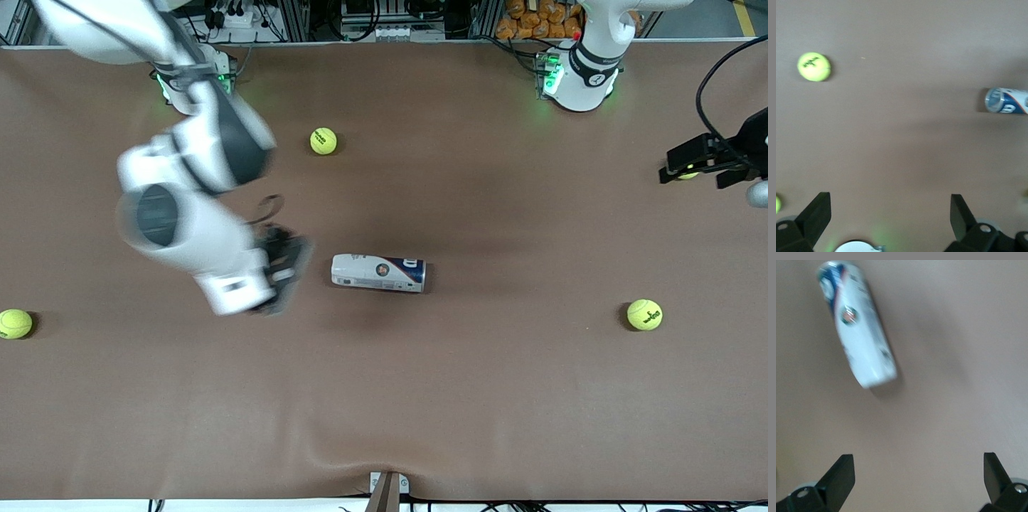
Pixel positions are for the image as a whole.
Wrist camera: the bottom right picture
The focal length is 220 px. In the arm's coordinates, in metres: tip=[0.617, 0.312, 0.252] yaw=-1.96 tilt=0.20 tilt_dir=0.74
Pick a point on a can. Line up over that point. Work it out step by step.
Can: pixel (858, 324)
Going straight down, the gripper lands at: (951, 403)
Gap right in the image ≈ -0.139 m
Gap up in the image ≈ 0.138 m
Image right, in the arm's axes = (cos(yaw), sin(yaw)) = (cos(-1.96), sin(-1.96)) = (-0.379, -0.925)
Image up, in the arm's axes = (-sin(yaw), cos(yaw)) = (0.925, -0.379)
Move = gap right · image right + gap up · image up = -0.139 · (-0.379, -0.925) + 0.138 · (0.925, -0.379) = (0.180, 0.076) m
New position = tip + move = (0.617, 0.312) + (0.180, 0.076) = (0.797, 0.388) m
Length of the move = √(0.180² + 0.076²) = 0.195 m
Already lined up (within 0.02 m)? 0.195 ≥ 0.02, so no
